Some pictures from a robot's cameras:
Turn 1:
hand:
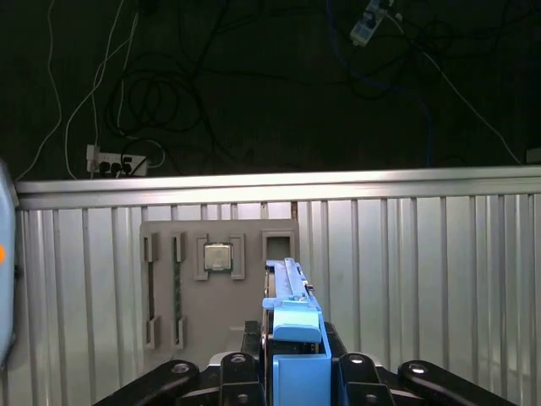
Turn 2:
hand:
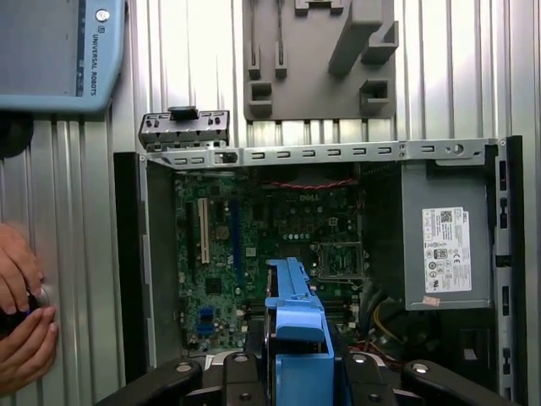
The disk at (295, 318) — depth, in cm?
12.7 centimetres
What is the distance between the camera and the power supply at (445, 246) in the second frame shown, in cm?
30.5 centimetres
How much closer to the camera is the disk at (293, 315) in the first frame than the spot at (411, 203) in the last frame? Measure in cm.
17.5 centimetres
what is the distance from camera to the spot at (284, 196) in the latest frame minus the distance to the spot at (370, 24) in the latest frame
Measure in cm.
12.9 centimetres
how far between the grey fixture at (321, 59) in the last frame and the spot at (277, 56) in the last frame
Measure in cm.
6.4 centimetres
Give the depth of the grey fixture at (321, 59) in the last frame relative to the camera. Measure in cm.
45.3 centimetres
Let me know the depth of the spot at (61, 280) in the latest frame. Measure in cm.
47.5 centimetres
